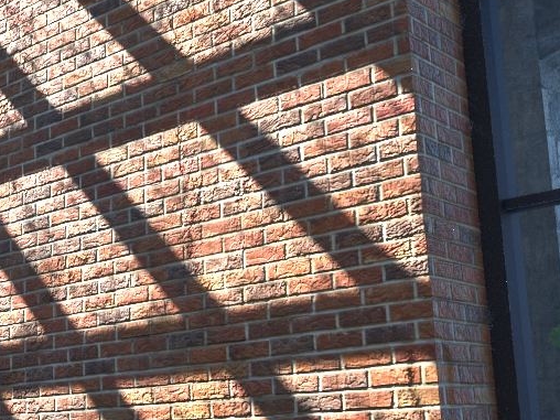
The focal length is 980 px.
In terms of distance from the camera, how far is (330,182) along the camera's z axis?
333 centimetres

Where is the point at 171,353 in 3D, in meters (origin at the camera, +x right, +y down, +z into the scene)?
(-0.41, 0.54, 3.63)

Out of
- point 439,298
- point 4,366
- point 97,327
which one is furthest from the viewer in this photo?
point 4,366

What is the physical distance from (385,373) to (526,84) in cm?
114

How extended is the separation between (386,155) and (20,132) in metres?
1.91

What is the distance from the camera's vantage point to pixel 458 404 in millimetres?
3068

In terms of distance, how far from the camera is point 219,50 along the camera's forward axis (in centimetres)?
371

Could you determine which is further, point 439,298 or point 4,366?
point 4,366

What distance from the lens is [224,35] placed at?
371 cm

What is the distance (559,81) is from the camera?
3.43m

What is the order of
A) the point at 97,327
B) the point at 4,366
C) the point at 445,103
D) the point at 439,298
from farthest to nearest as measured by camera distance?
the point at 4,366 > the point at 97,327 > the point at 445,103 > the point at 439,298

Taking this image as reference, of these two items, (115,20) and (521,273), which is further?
(115,20)

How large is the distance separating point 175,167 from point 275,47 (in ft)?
1.95

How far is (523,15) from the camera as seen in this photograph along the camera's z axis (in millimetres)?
3544

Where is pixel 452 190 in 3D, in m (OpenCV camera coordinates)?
(0.56, -0.06, 3.30)

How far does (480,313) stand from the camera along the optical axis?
3309 millimetres

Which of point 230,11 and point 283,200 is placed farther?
point 230,11

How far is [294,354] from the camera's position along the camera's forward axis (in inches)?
130

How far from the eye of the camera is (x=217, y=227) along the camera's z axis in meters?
3.59

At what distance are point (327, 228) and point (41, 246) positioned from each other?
1474 millimetres

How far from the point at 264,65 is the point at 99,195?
3.02ft

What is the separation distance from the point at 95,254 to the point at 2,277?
607 millimetres

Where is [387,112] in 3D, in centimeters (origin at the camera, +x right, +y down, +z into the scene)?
(34, -31, 324)
